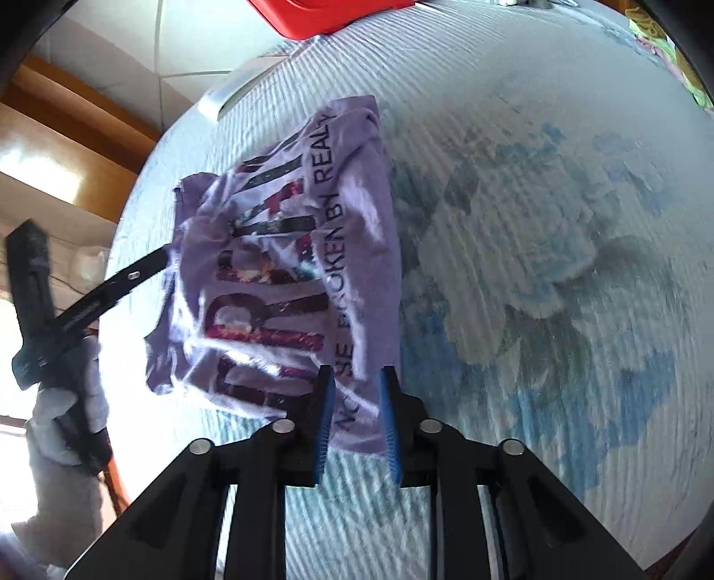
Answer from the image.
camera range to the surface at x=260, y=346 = 16 cm
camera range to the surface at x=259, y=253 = 18 cm
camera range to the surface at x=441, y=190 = 17 cm
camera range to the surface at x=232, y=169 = 21 cm
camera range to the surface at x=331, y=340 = 15 cm
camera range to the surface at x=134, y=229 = 40 cm
